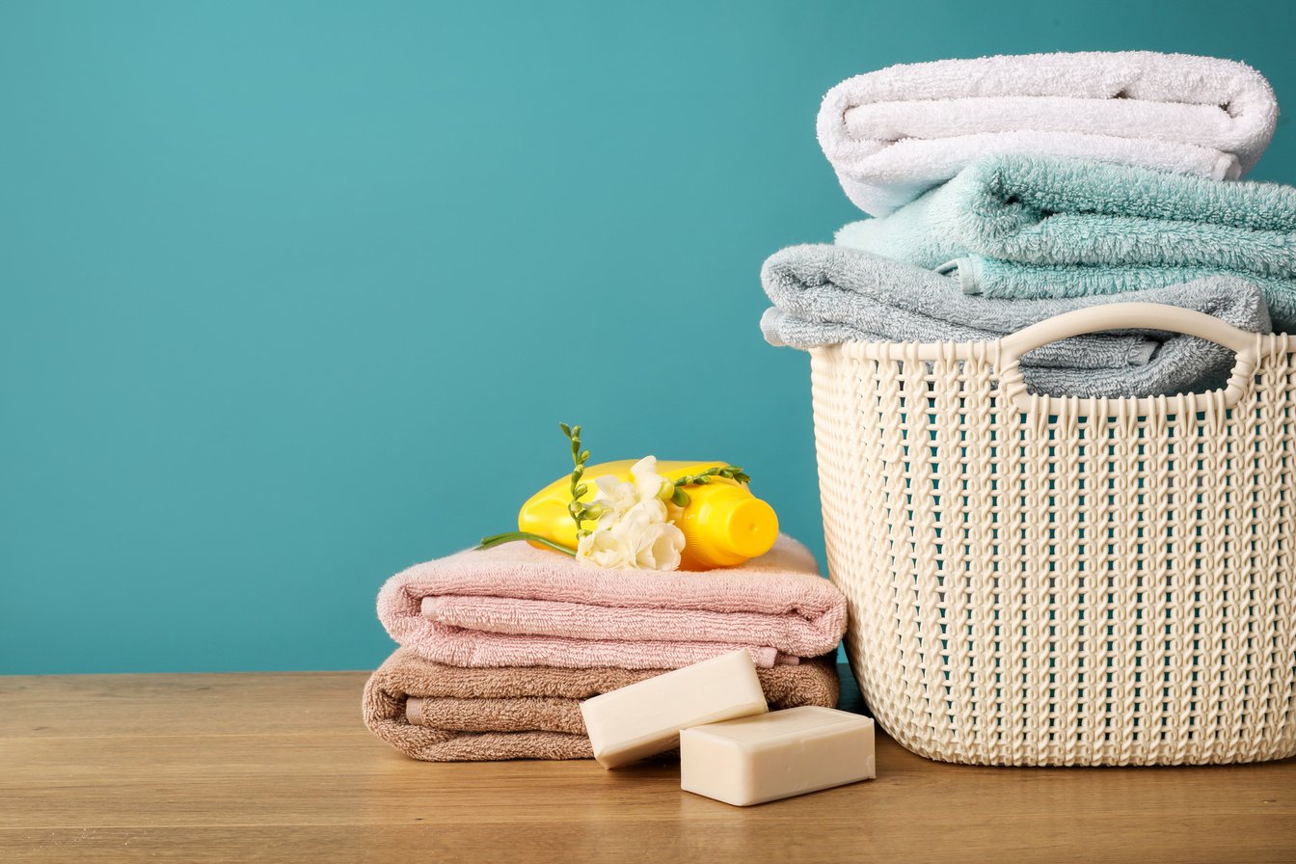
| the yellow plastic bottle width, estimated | 5 cm |
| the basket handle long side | 11 cm |
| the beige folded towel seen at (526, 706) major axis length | 23 cm |
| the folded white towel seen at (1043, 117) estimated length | 22 cm |
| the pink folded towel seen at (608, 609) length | 22 cm |
